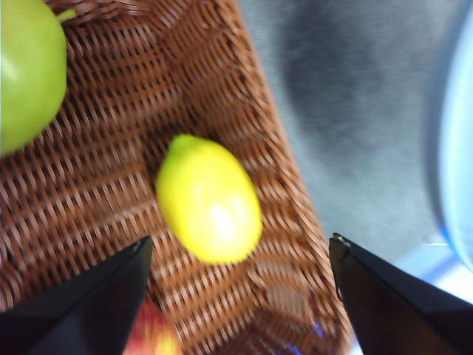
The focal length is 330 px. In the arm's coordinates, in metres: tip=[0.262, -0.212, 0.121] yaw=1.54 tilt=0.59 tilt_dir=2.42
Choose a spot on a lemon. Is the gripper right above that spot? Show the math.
Lemon: at (208, 200)
Going straight down, the gripper lands at: (203, 235)
Gap right in the picture ≈ 0.001 m
Gap up in the picture ≈ 0.019 m
Picture right, in the arm's axes = (cos(yaw), sin(yaw)) = (cos(1.54), sin(1.54)) = (0.031, 1.000)
Picture up, in the arm's axes = (-sin(yaw), cos(yaw)) = (-1.000, 0.031)
Move = gap right × picture right + gap up × picture up = 0.001 × (0.031, 1.000) + 0.019 × (-1.000, 0.031) = (-0.019, 0.002) m
New position = tip + move = (0.262, -0.212) + (-0.019, 0.002) = (0.243, -0.210) m
Distance to move = √((-0.019)² + 0.002²) = 0.019 m
Lined up (within 0.02 m)? 0.019 < 0.02, so yes
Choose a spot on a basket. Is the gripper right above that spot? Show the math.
Basket: at (111, 148)
Going straight down, the gripper lands at: (203, 235)
Gap right in the picture ≈ -0.046 m
Gap up in the picture ≈ 0.053 m
Picture right, in the arm's axes = (cos(yaw), sin(yaw)) = (cos(1.54), sin(1.54)) = (0.031, 1.000)
Picture up, in the arm's axes = (-sin(yaw), cos(yaw)) = (-1.000, 0.031)
Move = gap right × picture right + gap up × picture up = -0.046 × (0.031, 1.000) + 0.053 × (-1.000, 0.031) = (-0.054, -0.044) m
New position = tip + move = (0.262, -0.212) + (-0.054, -0.044) = (0.208, -0.256) m
Distance to move = √((-0.054)² + (-0.044)²) = 0.070 m
Lined up (within 0.02 m)? 0.070 ≥ 0.02, so no
